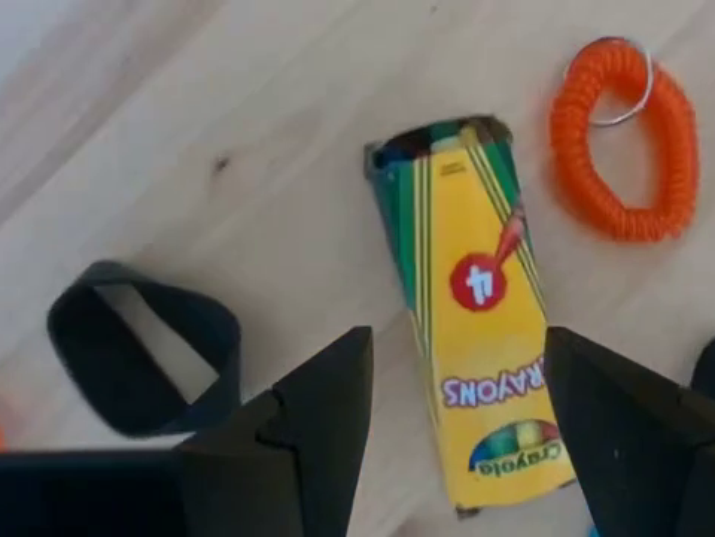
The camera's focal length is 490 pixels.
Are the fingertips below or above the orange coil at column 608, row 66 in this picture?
below
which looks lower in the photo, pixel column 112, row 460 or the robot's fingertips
pixel column 112, row 460
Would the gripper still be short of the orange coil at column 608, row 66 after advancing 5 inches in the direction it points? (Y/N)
N
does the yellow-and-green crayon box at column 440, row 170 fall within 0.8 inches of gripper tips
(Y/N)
N
